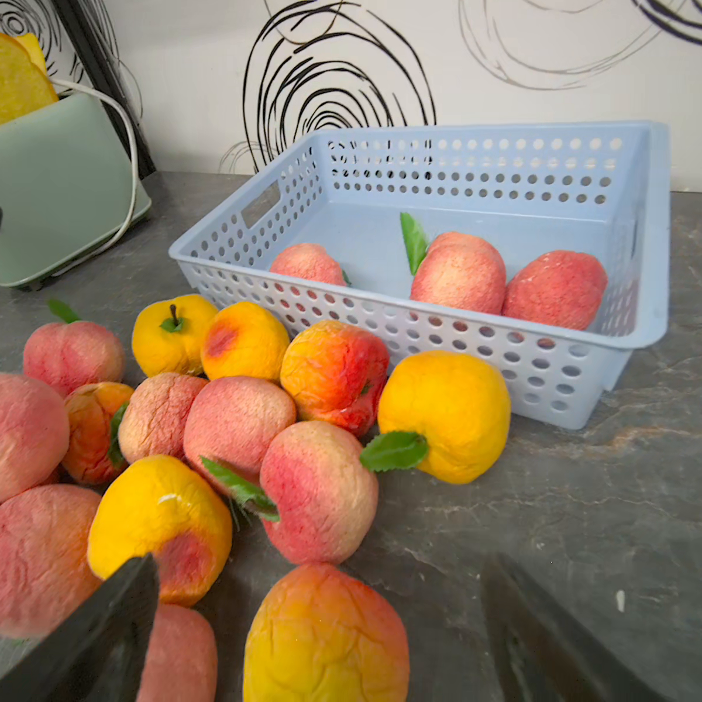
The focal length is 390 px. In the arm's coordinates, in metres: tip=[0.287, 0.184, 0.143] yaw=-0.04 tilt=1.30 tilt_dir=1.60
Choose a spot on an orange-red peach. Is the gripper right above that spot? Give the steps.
Orange-red peach: pixel (326, 639)
Going straight down, the gripper lands at: (365, 651)
Gap right in the image ≈ -0.014 m
Gap up in the image ≈ 0.003 m
Image right, in the arm's axes = (cos(yaw), sin(yaw)) = (cos(-0.04), sin(-0.04)) = (0.999, -0.040)
Image up, in the arm's axes = (-sin(yaw), cos(yaw)) = (0.040, 0.999)
Move = gap right × image right + gap up × image up = -0.014 × (0.999, -0.040) + 0.003 × (0.040, 0.999) = (-0.014, 0.004) m
Target = tip + move = (0.287, 0.184) + (-0.014, 0.004) = (0.273, 0.188) m
Distance to move = √((-0.014)² + 0.004²) = 0.015 m
Lined up (within 0.02 m)? 0.015 < 0.02, so yes
